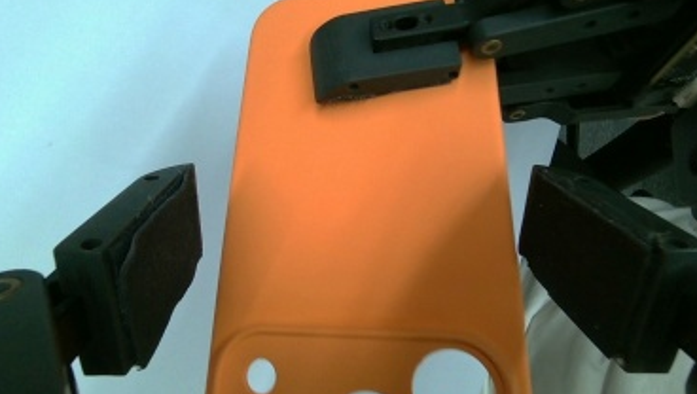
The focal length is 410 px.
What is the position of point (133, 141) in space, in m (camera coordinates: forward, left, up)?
(0.209, 0.112, 0.029)

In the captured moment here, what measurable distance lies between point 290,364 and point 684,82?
0.449ft

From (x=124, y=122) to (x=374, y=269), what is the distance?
0.577 feet

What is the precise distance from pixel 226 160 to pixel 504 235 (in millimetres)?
167

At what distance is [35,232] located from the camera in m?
0.188

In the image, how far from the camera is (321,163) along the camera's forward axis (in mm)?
109

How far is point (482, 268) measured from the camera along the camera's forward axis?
0.094 m

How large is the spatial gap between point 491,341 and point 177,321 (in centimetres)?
15.8

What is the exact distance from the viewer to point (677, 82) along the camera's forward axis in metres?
0.122

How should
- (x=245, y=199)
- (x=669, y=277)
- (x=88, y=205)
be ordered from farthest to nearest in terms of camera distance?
(x=88, y=205) → (x=245, y=199) → (x=669, y=277)

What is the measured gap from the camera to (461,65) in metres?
0.104

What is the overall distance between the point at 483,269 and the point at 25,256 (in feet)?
0.663

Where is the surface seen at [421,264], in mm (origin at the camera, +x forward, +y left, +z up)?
(97, -17, -16)

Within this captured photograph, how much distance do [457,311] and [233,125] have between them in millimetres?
173

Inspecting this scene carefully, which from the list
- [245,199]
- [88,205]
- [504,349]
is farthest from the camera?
[88,205]

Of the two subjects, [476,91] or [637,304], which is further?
[476,91]

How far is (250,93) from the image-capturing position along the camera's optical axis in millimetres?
119

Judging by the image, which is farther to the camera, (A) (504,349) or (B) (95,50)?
(B) (95,50)

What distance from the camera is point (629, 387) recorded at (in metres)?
0.247

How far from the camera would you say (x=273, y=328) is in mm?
98

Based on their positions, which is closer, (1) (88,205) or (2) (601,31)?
(2) (601,31)

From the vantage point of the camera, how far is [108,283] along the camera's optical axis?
0.062 m

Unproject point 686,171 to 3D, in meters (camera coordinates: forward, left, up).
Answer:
(0.129, -0.104, 0.008)
